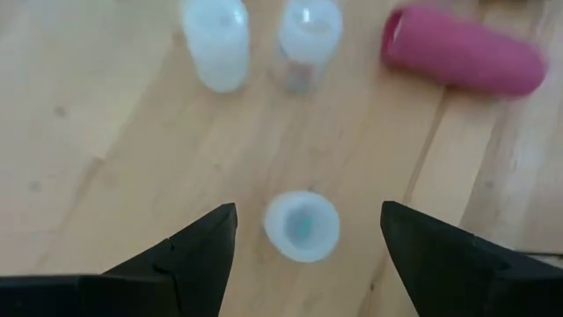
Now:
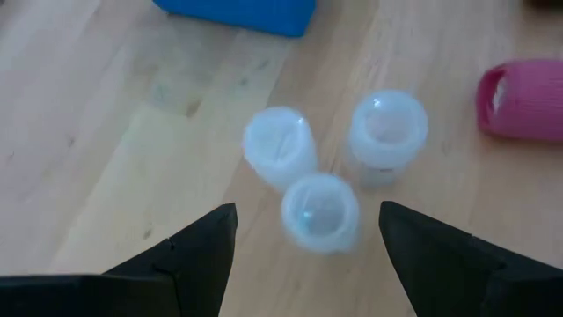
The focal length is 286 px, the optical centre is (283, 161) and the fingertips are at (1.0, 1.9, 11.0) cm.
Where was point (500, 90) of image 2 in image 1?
[400, 25]
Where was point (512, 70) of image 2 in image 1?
[408, 11]
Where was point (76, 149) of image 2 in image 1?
out of view
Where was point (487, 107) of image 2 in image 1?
[389, 41]
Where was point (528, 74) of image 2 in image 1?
[420, 17]
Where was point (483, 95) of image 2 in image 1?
[388, 31]
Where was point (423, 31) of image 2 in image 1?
out of view
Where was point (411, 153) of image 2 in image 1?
[329, 47]
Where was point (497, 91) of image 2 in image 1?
[397, 27]
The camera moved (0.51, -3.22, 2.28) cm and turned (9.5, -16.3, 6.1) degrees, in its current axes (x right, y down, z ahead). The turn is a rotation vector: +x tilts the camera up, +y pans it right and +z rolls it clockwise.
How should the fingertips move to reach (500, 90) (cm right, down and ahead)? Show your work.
In image 1: (400, 25)
Lens distortion: small
With the camera's turn undone = (400, 25) rotated by (-9.5, 16.3, -6.1) degrees = (482, 46)
Disparity in y = 46 - 90 = -44 px
Pixels from centre = 46 - 161 = -115 px
Depth = (focal length × move down - pixels from centre × move ahead) / disparity = (286 × (-3.22) - (-115) × 2.28) / (-44) = (-920.92 - (-262.2)) / (-44) = -658.72 / (-44) = 15.0 cm
Right of the camera ≈ 11.6 cm
Down from the camera ≈ -3.8 cm
Offset = (right, down, depth) - fingertips = (11.6, -3.8, 15.0) - (1.0, 1.9, 11.0) = (10.6, -5.7, 4.0) cm
Would closing now pinch that exact spot? no
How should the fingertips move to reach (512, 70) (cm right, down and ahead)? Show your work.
In image 1: (408, 11)
Lens distortion: small
With the camera's turn undone = (408, 11) rotated by (-9.5, 16.3, -6.1) degrees = (489, 30)
Disparity in y = 30 - 70 = -40 px
Pixels from centre = 30 - 161 = -131 px
Depth = (focal length × move down - pixels from centre × move ahead) / disparity = (286 × (-3.22) - (-131) × 2.28) / (-40) = (-920.92 - (-298.68)) / (-40) = -622.24 / (-40) = 15.6 cm
Right of the camera ≈ 12.7 cm
Down from the camera ≈ -5.1 cm
Offset = (right, down, depth) - fingertips = (12.7, -5.1, 15.6) - (1.0, 1.9, 11.0) = (11.7, -7.0, 4.6) cm
Would closing now pinch that exact spot? no
